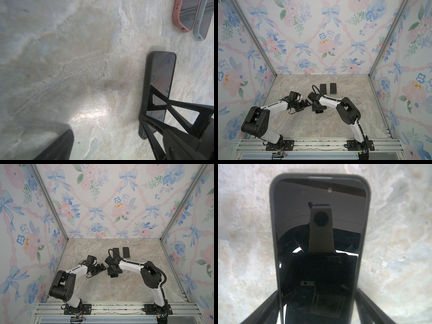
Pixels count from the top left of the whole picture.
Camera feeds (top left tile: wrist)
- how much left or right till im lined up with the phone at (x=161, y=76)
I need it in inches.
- 3.0 in right
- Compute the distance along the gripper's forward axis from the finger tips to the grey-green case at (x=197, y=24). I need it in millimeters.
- 184 mm
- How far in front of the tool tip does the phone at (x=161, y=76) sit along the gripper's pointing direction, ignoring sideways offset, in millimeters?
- 84 mm
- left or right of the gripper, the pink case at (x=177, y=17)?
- Right
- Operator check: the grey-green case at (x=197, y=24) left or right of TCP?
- Right
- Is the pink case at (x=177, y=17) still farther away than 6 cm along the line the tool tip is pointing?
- Yes
